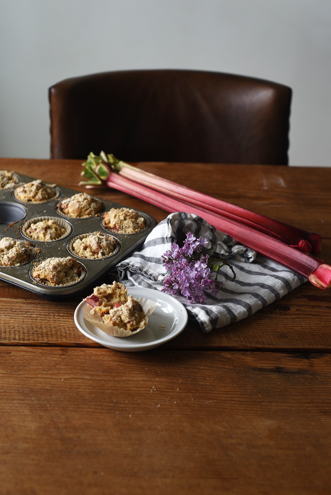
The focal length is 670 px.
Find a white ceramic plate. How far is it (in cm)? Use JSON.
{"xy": [151, 333], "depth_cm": 86.3}
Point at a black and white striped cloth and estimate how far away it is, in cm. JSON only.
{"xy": [234, 293], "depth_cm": 95.6}
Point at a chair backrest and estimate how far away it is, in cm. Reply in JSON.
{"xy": [170, 117], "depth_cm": 160.8}
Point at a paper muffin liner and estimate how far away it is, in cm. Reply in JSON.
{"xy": [115, 329], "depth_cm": 83.7}
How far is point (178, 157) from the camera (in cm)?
166.8
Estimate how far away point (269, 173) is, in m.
1.423
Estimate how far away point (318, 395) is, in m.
0.802
